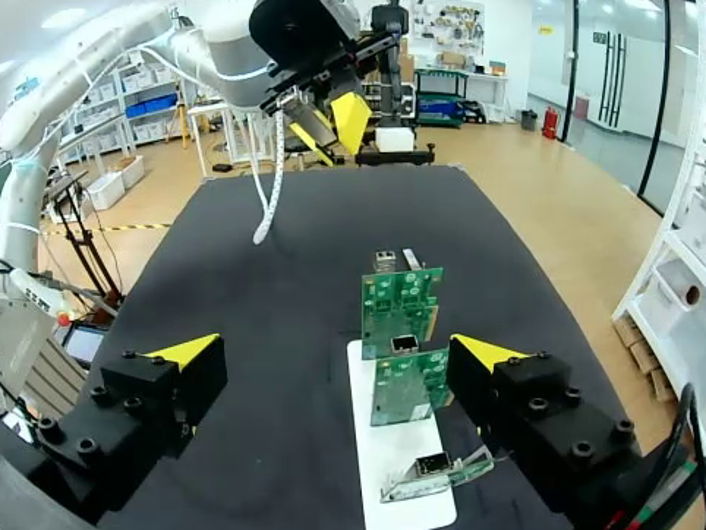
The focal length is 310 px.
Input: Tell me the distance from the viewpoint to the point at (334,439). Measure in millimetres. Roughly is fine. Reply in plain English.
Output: The depth is 270 millimetres.
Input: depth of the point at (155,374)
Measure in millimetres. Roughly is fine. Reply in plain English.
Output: Roughly 63 millimetres from the viewpoint.
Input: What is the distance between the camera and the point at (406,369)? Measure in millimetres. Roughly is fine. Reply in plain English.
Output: Its depth is about 190 millimetres.
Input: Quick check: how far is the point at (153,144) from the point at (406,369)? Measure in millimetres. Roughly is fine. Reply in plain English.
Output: Somewhere around 4930 millimetres.
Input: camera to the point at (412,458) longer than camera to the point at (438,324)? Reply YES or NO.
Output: NO
